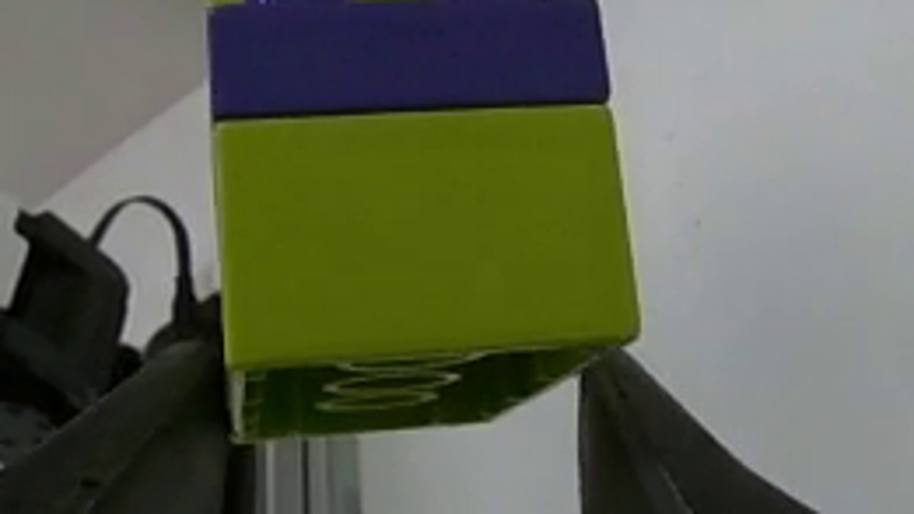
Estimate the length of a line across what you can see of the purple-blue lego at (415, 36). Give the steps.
Real span: about 3.1 cm
Edges: (213, 45), (601, 28)
Span in the image = sqrt((601 - 213)^2 + (45 - 28)^2) = 388 px
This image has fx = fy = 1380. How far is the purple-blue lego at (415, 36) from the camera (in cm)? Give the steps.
Distance = focal length * real span / span in the image = 1380 * 3.1 / 388 = 11.0 cm
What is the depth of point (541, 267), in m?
0.104
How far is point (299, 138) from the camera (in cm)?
10.5
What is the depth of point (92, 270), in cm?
56.5
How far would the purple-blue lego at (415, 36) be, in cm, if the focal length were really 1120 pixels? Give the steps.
Distance = focal length * real span / span in the image = 1120 * 3.1 / 388 = 8.9 cm
